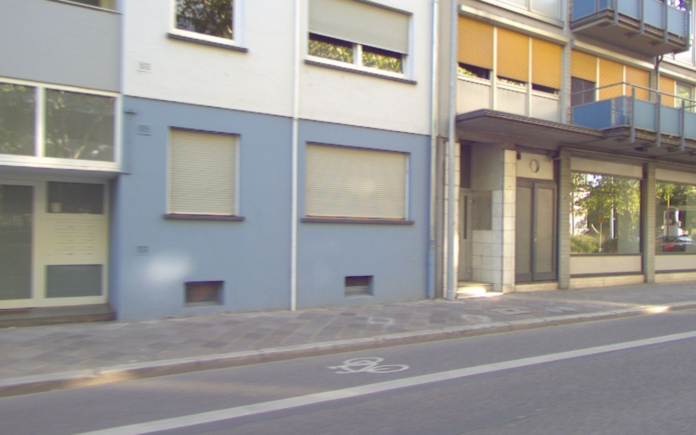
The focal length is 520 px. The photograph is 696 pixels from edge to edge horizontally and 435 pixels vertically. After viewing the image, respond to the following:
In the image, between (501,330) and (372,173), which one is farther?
(372,173)

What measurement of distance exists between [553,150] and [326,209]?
6848mm

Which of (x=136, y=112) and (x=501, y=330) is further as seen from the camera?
(x=501, y=330)

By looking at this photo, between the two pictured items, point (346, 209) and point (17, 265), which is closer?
point (17, 265)

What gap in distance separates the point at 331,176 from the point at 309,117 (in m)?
1.16

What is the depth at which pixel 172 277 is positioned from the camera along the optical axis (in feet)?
27.0

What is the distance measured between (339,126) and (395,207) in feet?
6.73

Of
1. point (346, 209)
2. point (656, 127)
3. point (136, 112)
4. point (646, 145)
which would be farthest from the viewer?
point (646, 145)

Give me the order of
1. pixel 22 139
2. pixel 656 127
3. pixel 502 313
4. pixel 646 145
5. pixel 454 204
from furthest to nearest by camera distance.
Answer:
pixel 646 145
pixel 656 127
pixel 454 204
pixel 502 313
pixel 22 139

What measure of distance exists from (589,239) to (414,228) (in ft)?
44.9

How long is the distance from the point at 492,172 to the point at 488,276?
2367 mm

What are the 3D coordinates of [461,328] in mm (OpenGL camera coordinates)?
(1808, -1715, -8527)

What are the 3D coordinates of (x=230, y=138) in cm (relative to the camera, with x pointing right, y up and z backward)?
(-202, 130, -890)

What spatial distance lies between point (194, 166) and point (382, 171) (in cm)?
387

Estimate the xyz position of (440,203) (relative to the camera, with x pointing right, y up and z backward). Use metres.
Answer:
(1.97, 0.28, -11.45)

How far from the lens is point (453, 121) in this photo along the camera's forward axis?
11.5 m

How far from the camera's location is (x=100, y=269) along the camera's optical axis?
8.70m

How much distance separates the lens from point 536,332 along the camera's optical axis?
8.57 m

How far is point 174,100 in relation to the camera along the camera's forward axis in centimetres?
831

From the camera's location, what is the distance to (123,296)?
25.6 ft

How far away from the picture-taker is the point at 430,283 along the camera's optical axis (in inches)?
439

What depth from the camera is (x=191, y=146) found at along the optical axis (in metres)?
8.51

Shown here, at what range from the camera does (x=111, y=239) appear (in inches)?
325
